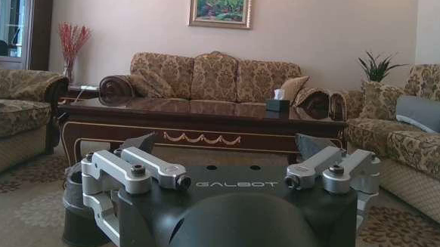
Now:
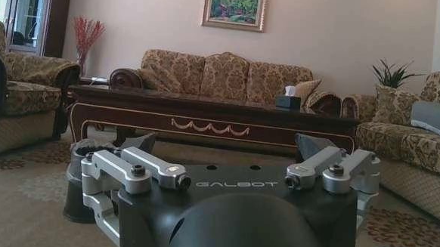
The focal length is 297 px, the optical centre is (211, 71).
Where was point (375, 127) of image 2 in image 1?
[362, 124]
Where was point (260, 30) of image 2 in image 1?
[247, 27]
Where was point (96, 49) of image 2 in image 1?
[83, 55]
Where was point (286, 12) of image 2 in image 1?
[272, 8]
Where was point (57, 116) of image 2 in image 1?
[48, 130]
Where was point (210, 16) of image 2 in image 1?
[197, 16]
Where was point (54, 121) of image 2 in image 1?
[45, 136]
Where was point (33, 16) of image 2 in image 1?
[15, 25]
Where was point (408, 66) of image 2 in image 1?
[393, 57]
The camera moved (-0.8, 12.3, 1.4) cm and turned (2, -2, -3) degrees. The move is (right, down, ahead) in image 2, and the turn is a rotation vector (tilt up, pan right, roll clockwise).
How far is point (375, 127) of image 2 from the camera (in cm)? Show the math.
In image 1: (362, 124)
Lens distortion: small
With the camera's turn undone = (362, 124) rotated by (-2, 2, 3) degrees = (373, 144)
Shift in y = 144 - 127 = 17 px
Pixels from centre = 144 - 71 = 73 px
Depth = (focal length * move down - pixels from centre * move ahead) / shift = (297 * 12.3 - 73 * 1.4) / 17 = (3653.1 - 102.2) / 17 = 3550.9 / 17 = 208.9 cm
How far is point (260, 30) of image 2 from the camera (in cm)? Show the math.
In image 1: (247, 27)
Lens distortion: small
With the camera's turn undone = (247, 27) rotated by (-2, 2, 3) degrees = (259, 40)
Shift in y = 40 - 30 = 10 px
Pixels from centre = 40 - 71 = -31 px
Depth = (focal length * move down - pixels from centre * move ahead) / shift = (297 * 12.3 - (-31) * 1.4) / 10 = (3653.1 - (-43.4)) / 10 = 3696.5 / 10 = 369.6 cm
